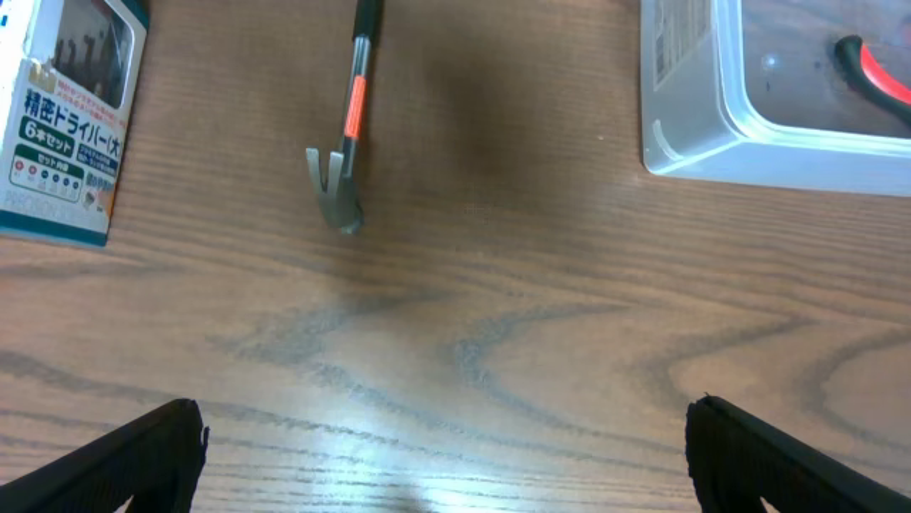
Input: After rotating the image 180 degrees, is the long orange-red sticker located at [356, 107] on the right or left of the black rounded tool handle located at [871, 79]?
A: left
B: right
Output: B
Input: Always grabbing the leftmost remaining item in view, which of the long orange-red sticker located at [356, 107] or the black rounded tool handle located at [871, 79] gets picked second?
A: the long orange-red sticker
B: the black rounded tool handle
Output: B
